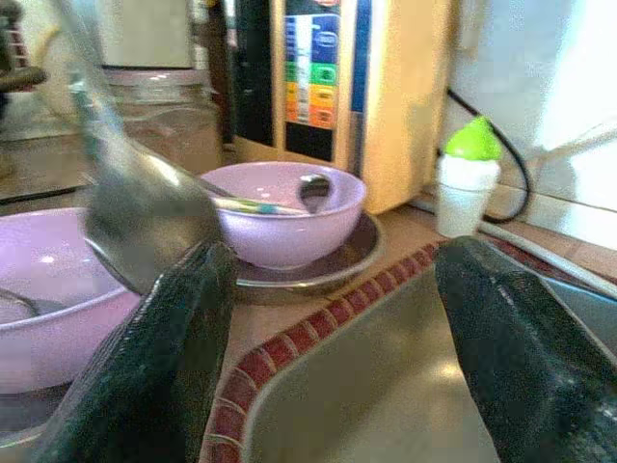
Looking through the camera, the spot at (295, 324) is about 27 cm away.
The spot at (346, 25) lies at roughly 33 cm from the camera.
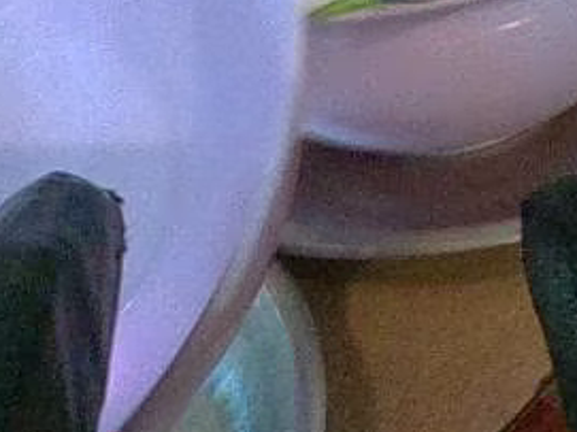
Looking through the camera, the spot at (90, 52) is about 15 cm away.
The spot at (194, 356) lies at roughly 10 cm from the camera.
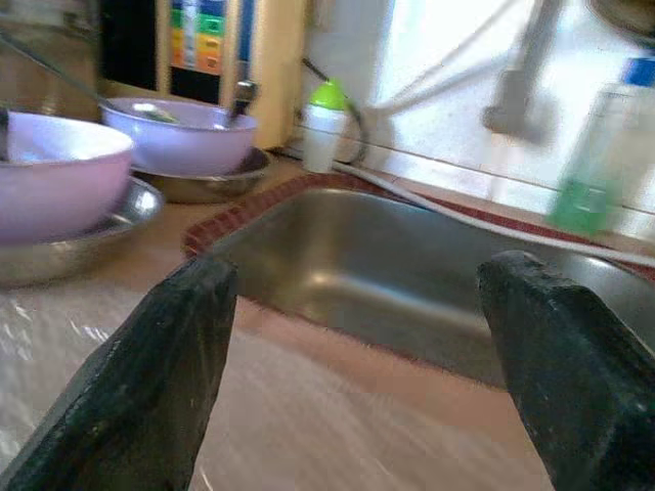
Looking through the camera, the sink basin at (409, 276) is about 55 cm away.
The spot at (567, 459) lies at roughly 7 cm from the camera.
